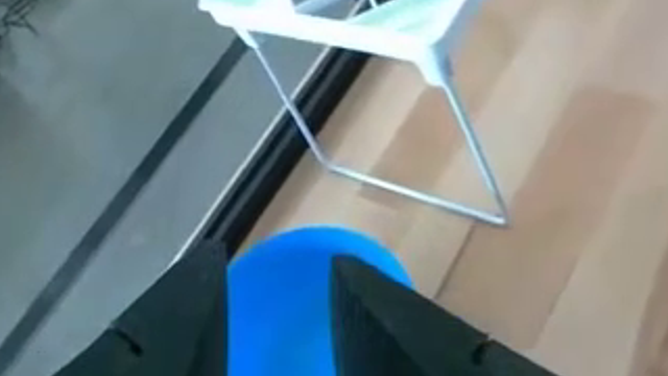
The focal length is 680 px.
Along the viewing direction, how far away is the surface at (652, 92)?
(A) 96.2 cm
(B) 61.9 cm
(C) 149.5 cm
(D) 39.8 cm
(D)
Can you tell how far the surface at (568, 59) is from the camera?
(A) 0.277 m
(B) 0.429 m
(B)
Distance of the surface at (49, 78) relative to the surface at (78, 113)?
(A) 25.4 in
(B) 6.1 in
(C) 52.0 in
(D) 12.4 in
(D)
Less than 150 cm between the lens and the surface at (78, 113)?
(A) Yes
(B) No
(B)
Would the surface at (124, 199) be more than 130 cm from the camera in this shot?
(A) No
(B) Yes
(B)
